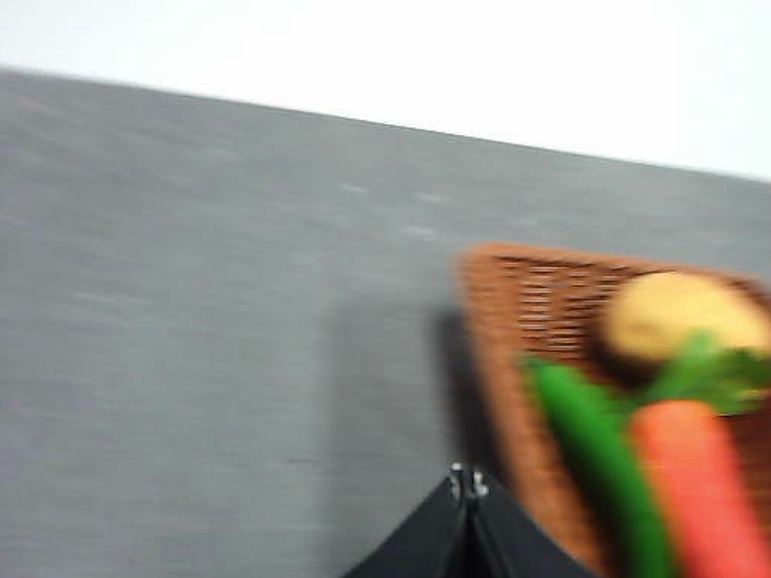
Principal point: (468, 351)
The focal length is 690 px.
### Determine where the green pepper lies with respect to the gripper's fingertips, reporting x, y, z in centimeters with camera axes x right, y down, z forward.
[5.2, 0.2, 16.7]

### What is the vector from the point where the gripper's fingertips close together to the carrot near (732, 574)? Camera axes: x right, y down, z forward. Unit: centimeters.
[9.7, 5.5, 12.1]

### Report the 3D vector pointing from the gripper's fingertips to the yellow-brown potato. Axes: x right, y down, z forward. Units: centimeters.
[9.6, -4.8, 21.6]

